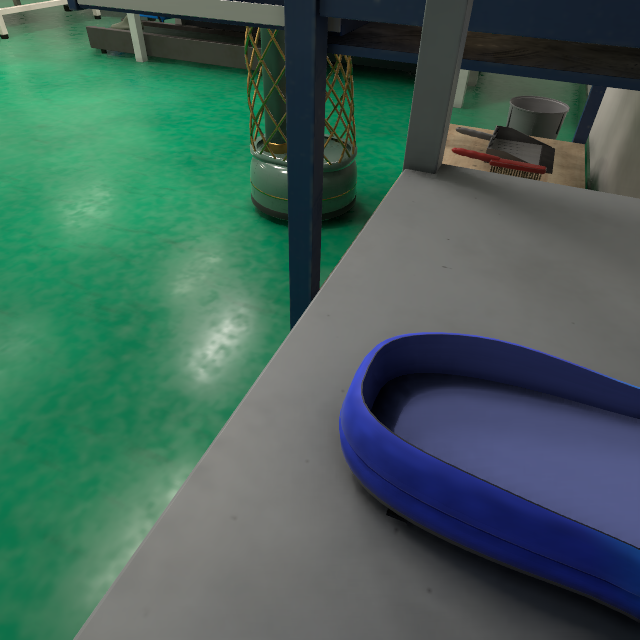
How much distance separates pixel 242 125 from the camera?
8.338ft

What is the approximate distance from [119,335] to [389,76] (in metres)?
2.89

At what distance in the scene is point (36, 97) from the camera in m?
2.81

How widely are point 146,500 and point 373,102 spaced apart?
2.65 metres

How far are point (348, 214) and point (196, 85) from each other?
1883mm

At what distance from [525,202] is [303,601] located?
340 millimetres

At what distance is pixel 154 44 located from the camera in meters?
3.45

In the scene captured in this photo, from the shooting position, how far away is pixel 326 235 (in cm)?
170.7

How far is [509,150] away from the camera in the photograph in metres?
1.69

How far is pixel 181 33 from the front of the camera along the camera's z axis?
3618mm

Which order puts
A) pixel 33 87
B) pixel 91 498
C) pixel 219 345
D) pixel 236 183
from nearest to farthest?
pixel 91 498, pixel 219 345, pixel 236 183, pixel 33 87

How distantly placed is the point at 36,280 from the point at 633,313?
5.161 feet

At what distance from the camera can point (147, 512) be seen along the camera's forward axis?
0.92 metres

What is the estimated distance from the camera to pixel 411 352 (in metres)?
0.21

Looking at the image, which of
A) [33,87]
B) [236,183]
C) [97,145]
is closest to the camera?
[236,183]

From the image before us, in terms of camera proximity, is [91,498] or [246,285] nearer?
[91,498]

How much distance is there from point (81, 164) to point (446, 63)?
213.3 centimetres

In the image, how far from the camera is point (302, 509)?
185 millimetres

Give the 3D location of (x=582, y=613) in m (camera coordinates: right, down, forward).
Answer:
(0.086, 0.097, 0.160)

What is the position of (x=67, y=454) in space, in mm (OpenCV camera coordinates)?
(-522, 278, 1006)

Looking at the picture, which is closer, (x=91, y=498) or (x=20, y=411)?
(x=91, y=498)

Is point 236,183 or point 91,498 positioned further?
point 236,183

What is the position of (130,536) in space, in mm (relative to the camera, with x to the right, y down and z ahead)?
(-342, 391, 879)
